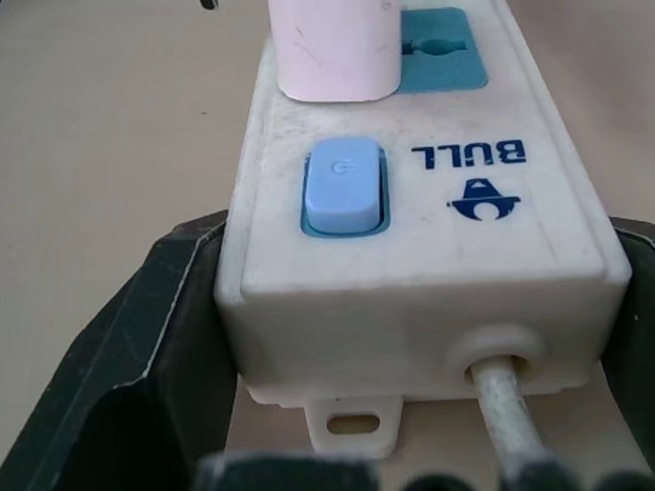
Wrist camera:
Question: Across, is the blue switch bigger than 3 cm?
[1] Yes
[2] No
Answer: [2] No

Question: Estimate the camera's range to the strip.
[1] 8 cm
[2] 20 cm
[3] 13 cm
[4] 5 cm
Answer: [1] 8 cm

Question: What distance separates the blue switch from the camera?
[1] 8 cm
[2] 13 cm
[3] 22 cm
[4] 37 cm
Answer: [1] 8 cm

